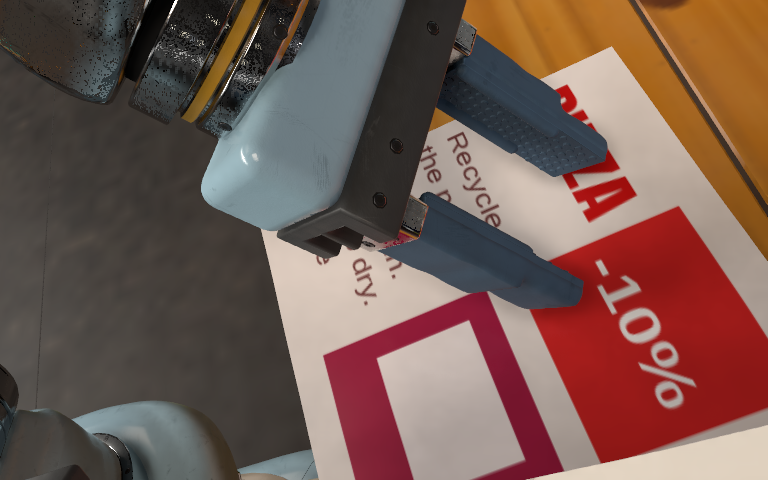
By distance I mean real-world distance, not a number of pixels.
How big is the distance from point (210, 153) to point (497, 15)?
1182mm

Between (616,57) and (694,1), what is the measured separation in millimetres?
44

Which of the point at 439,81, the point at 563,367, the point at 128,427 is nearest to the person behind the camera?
the point at 439,81

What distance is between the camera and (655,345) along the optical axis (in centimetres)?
21.9

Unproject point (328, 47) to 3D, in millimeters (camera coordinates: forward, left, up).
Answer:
(164, 15, 53)

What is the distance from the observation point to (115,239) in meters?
1.38

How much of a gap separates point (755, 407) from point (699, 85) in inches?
5.34

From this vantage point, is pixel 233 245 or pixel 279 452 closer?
pixel 279 452

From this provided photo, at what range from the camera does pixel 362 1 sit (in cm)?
17.3

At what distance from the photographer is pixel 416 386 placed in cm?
24.2

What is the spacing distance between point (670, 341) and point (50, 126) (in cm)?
177.4

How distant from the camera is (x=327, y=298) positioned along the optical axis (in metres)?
0.27

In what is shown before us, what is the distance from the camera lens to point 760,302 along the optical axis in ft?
0.70

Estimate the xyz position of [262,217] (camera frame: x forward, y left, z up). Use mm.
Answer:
(182, 37, 7)

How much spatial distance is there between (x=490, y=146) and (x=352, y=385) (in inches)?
4.93

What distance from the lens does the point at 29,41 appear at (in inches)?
5.91

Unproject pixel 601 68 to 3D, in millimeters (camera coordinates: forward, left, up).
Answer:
(275, -101, 79)

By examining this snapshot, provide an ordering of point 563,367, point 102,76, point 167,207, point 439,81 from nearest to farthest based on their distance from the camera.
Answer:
point 102,76, point 439,81, point 563,367, point 167,207

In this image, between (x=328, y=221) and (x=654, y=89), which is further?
(x=654, y=89)

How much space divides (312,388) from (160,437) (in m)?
0.40

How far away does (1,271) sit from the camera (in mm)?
1455

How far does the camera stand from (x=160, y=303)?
1.26 metres
